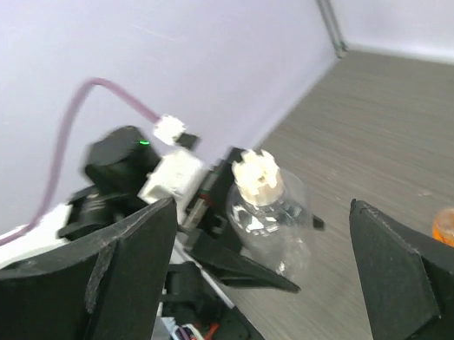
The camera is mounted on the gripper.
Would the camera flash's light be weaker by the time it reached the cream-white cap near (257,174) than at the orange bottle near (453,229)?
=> no
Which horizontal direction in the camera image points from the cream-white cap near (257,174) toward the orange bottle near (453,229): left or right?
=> right
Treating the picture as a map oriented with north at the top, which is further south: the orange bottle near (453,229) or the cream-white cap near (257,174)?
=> the orange bottle
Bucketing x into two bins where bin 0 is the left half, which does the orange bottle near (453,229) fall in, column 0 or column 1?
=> column 1
